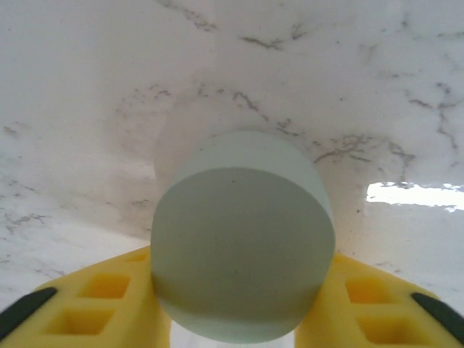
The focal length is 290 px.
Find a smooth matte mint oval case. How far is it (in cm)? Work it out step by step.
Position in the image: (243, 246)
Edges: (158, 201), (326, 273)
Size in the image = √((326 - 158)² + (273 - 201)²) = 183 px
True size ≈ 4.0 cm
Distance = focal length × true size / size in the image = 290 × 4.0 / 183 = 6.3 cm
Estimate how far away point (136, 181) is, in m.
0.09
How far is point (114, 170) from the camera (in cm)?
8.6
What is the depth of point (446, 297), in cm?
9.4
